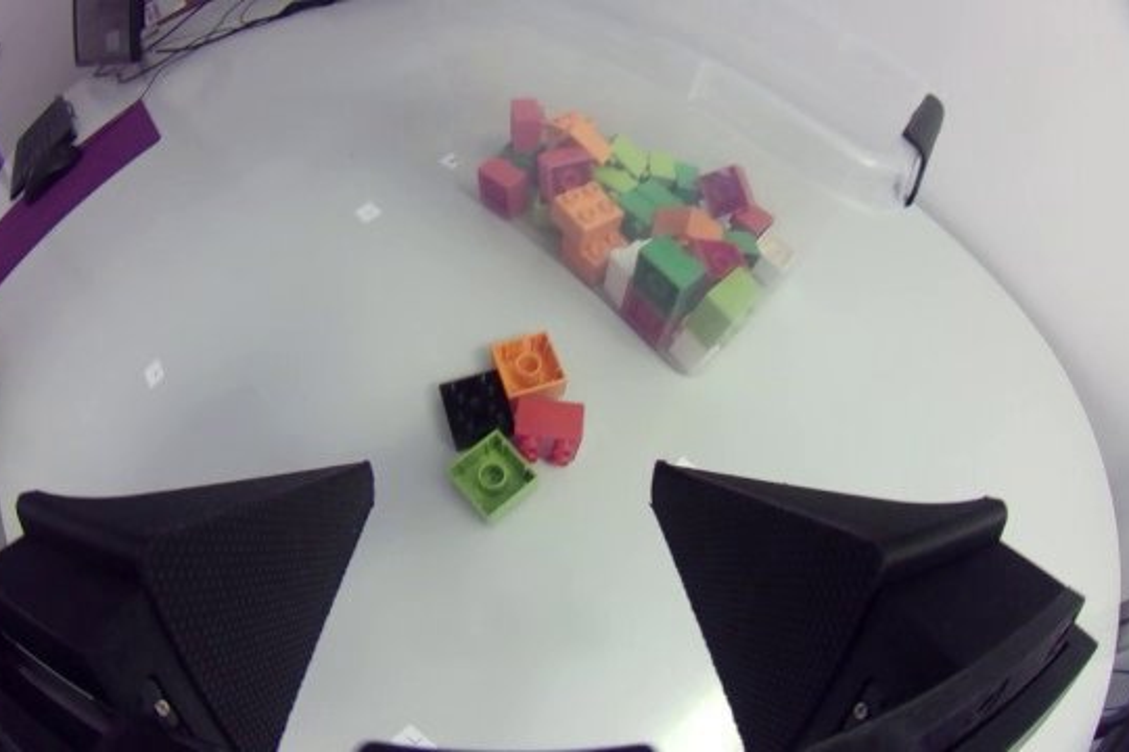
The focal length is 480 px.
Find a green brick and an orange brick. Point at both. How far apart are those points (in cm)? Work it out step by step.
Green brick: pixel (492, 477), depth ~ 22.3 cm
Orange brick: pixel (586, 212), depth ~ 23.3 cm
Difference in the image plane ~ 14.0 cm
Depth difference = 23.3 - 22.3 = 1.0 cm
Distance = sqrt(difference in the image plane**2 + depth difference**2) = sqrt(14.0**2 + 1.0**2) = 14.0 cm
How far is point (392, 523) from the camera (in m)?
0.22
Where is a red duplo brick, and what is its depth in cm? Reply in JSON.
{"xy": [502, 180], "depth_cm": 28.2}
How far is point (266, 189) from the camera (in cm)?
35.7
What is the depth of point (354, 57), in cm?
49.6
